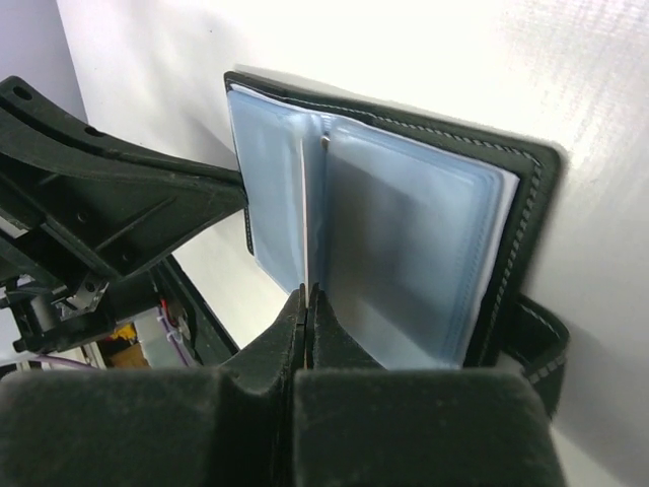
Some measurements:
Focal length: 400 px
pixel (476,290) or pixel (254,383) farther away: Pixel (476,290)
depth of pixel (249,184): 20 cm
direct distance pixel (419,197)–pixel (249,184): 11 cm
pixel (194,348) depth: 46 cm
